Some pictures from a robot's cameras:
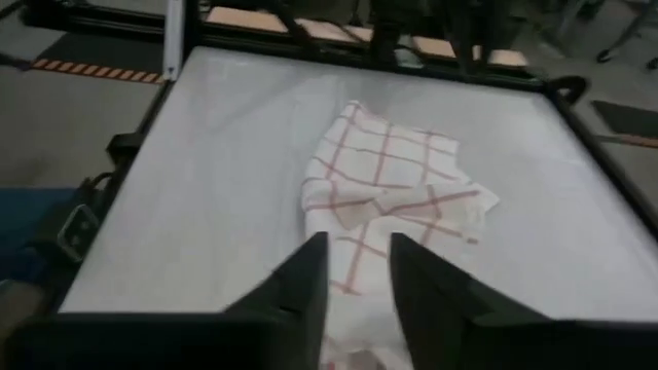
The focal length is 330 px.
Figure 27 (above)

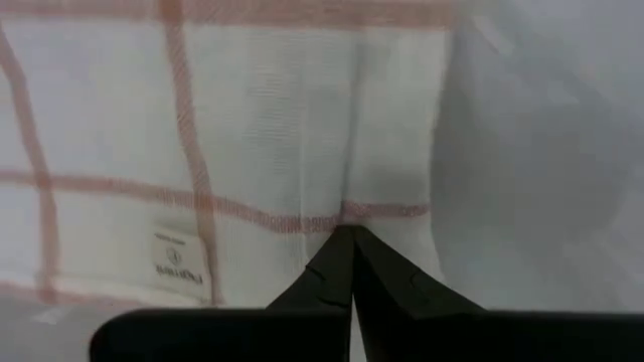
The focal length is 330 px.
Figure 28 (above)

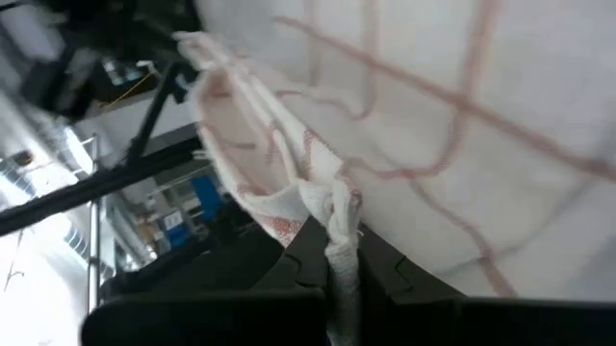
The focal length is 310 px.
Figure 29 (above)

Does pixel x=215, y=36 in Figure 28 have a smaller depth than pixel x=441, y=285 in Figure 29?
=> no
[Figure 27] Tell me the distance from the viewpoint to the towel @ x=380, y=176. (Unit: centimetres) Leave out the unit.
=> 47.0
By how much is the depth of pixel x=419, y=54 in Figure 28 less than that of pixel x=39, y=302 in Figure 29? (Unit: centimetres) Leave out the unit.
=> 263.3
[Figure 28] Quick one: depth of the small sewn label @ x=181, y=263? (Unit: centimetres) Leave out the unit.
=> 13.4
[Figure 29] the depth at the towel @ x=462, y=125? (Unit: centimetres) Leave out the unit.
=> 15.4
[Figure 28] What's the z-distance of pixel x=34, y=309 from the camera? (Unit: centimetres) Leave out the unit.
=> 16.8
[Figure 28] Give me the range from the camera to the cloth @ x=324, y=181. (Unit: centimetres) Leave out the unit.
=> 11.1
